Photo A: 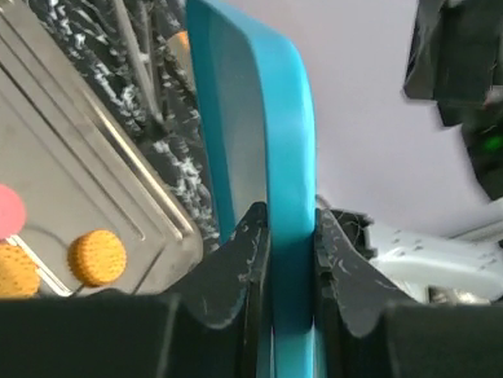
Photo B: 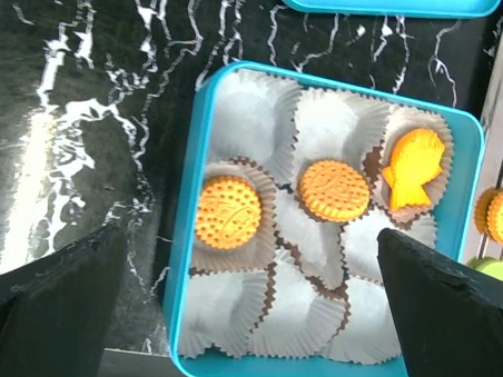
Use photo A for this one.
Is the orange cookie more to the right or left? Left
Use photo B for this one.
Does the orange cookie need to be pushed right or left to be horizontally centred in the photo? Left
